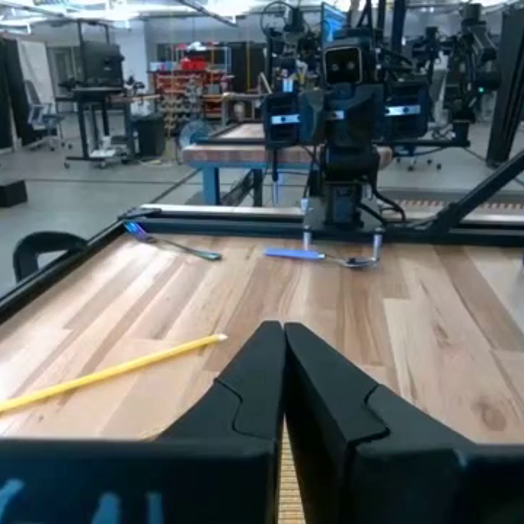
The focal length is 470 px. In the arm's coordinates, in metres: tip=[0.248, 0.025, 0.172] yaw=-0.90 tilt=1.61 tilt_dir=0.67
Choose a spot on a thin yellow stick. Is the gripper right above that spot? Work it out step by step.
Thin yellow stick: at (69, 386)
Going straight down, the gripper lands: below the picture
Gap right in the picture ≈ -0.185 m
Gap up in the picture ≈ 0.292 m
Picture right, in the arm's axes = (cos(yaw), sin(yaw)) = (cos(-0.90), sin(-0.90)) = (0.622, -0.783)
Picture up, in the arm's axes = (-sin(yaw), cos(yaw)) = (0.783, 0.622)
Move = gap right * picture right + gap up * picture up = -0.185 * (0.622, -0.783) + 0.292 * (0.783, 0.622) = (0.114, 0.326) m
New position = tip + move = (0.248, 0.025) + (0.114, 0.326) = (0.362, 0.351) m
Length of the move = sqrt(0.114^2 + 0.326^2) = 0.345 m
Lined up (within 0.02 m)? 0.345 >= 0.02, so no
